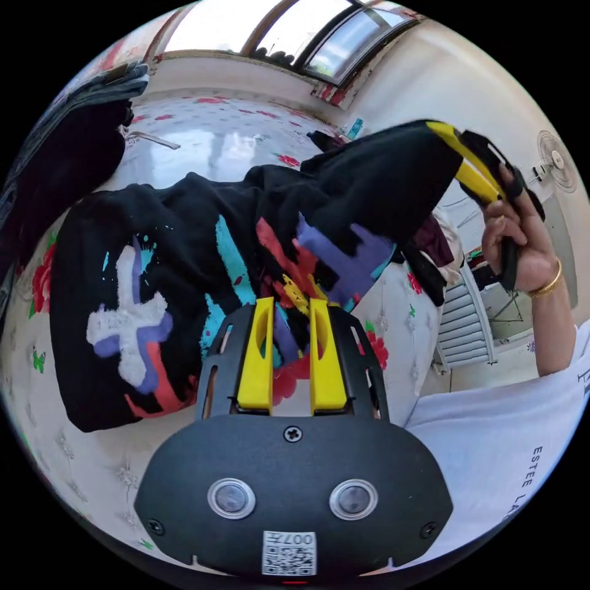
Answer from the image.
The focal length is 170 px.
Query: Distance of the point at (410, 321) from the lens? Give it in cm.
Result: ~46.9 centimetres.
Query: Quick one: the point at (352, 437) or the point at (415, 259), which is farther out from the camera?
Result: The point at (415, 259).
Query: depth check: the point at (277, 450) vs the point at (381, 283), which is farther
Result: The point at (381, 283).
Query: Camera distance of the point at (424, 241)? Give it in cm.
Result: ~67.3 centimetres.
